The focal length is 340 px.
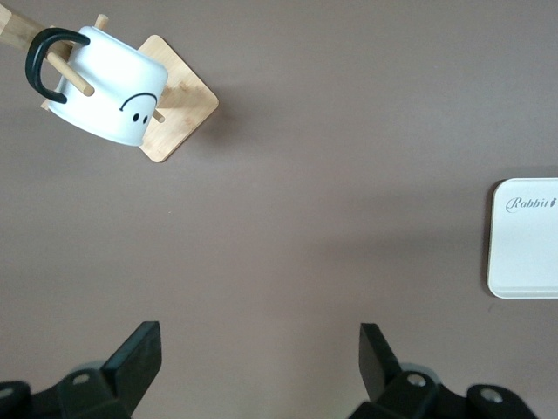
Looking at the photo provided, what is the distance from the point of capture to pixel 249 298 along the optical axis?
0.640m

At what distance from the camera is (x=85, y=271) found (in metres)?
0.641

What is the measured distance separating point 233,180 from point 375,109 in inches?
11.01

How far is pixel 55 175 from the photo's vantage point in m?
0.618

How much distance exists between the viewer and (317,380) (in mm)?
659

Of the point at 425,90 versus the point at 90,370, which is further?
the point at 425,90

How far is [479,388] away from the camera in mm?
99

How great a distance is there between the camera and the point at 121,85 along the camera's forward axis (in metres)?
0.315

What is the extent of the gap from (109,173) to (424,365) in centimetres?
69.7

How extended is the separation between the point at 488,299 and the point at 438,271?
0.113 meters

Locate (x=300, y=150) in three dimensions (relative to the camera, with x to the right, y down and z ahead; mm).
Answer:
(33, -111, 601)

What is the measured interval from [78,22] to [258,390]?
753 millimetres

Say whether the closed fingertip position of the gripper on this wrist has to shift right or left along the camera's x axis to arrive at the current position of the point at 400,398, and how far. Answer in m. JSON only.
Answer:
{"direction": "right", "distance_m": 0.044}

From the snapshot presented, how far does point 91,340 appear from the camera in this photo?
66.0cm

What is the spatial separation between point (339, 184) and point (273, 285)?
22.4 cm

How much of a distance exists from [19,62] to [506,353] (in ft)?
3.422

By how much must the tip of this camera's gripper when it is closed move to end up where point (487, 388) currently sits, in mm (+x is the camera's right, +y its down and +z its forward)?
(70, -11, -67)

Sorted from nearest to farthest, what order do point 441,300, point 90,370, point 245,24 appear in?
1. point 90,370
2. point 245,24
3. point 441,300

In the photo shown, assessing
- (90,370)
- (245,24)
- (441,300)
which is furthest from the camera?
(441,300)

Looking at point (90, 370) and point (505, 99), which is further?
point (505, 99)

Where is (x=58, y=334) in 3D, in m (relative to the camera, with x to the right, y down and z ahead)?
(-0.439, 0.239, 0.660)

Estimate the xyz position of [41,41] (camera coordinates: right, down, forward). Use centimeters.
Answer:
(-20.4, -14.6, 28.5)

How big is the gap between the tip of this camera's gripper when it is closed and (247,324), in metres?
0.509

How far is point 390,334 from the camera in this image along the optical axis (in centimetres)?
64.3

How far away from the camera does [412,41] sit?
572mm

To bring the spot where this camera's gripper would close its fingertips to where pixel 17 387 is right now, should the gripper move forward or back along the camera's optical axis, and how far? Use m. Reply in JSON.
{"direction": "back", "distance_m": 0.065}

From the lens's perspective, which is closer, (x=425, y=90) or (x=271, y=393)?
(x=425, y=90)
